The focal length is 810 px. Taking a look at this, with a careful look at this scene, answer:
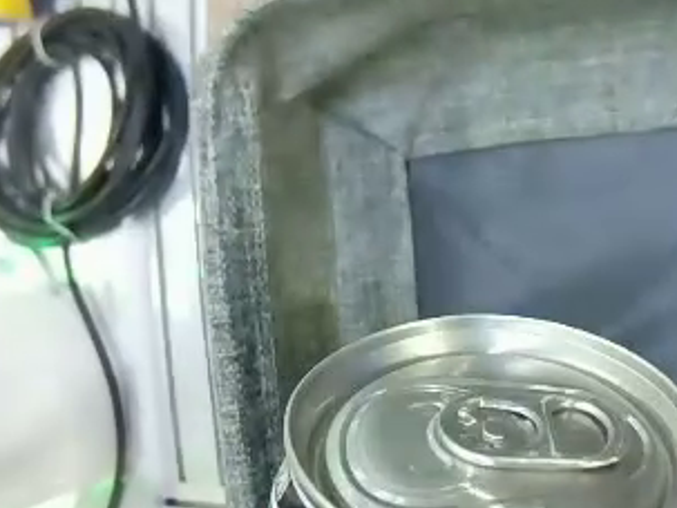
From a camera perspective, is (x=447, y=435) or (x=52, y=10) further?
(x=52, y=10)

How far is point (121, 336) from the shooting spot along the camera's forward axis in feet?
1.642

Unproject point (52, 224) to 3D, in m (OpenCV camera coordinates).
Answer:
(-0.178, -0.017, 0.484)

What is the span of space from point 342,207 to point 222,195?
0.221ft

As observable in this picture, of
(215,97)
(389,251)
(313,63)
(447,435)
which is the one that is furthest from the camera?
(389,251)

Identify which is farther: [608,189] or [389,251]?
[389,251]

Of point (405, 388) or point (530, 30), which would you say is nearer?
point (405, 388)

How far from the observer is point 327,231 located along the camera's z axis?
0.278m

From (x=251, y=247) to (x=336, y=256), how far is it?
2.32 inches

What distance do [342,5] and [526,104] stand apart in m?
0.075

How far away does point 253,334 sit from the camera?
0.224 meters

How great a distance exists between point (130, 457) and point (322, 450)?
0.419 m

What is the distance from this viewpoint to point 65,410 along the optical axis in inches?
18.10

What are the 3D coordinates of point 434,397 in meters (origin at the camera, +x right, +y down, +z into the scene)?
(0.015, 0.022, 0.123)

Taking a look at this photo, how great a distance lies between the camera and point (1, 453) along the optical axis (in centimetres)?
41.6

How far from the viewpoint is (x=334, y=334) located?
0.281 meters

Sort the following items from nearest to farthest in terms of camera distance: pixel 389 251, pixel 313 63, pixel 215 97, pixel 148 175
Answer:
1. pixel 215 97
2. pixel 313 63
3. pixel 389 251
4. pixel 148 175

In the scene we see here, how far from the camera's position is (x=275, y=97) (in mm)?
238

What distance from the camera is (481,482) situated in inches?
4.24

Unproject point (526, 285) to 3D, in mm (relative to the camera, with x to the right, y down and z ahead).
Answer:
(61, 10, 261)

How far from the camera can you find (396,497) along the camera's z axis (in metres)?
0.107

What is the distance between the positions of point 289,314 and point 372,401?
0.127 metres

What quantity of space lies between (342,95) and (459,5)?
0.055 m
